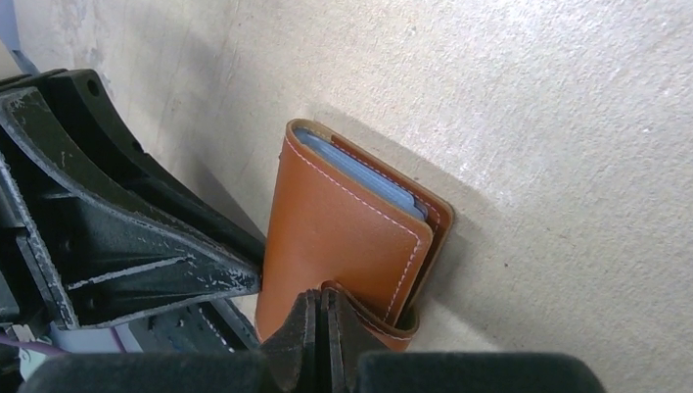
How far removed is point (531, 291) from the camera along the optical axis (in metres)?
0.130

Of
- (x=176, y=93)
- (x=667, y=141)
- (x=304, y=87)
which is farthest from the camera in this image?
(x=176, y=93)

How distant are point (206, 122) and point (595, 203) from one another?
0.192 metres

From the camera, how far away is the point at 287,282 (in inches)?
6.92

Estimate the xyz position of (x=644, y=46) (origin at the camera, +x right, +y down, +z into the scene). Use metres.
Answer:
(0.068, -0.034, 0.100)

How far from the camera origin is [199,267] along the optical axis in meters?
0.186

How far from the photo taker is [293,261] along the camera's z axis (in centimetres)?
17.1

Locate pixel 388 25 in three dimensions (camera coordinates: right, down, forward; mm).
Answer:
(14, -56, 143)

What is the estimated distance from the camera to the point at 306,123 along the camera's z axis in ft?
0.562

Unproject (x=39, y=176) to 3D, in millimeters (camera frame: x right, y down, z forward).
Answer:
(-115, -7, 154)

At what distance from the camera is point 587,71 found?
0.355ft

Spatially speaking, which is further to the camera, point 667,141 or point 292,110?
point 292,110

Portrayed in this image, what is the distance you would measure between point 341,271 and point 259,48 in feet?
0.348

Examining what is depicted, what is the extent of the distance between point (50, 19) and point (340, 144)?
1.196 ft

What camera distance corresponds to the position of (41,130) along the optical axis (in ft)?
0.484

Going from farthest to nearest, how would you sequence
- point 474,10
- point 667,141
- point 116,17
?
point 116,17 > point 474,10 > point 667,141

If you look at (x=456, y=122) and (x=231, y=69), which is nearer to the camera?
(x=456, y=122)

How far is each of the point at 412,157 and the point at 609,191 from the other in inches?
2.35

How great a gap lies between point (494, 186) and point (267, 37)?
0.115 metres

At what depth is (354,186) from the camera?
0.471 ft

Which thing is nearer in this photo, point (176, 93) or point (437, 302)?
point (437, 302)

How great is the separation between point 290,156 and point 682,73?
0.116m

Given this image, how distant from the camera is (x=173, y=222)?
17.7 centimetres
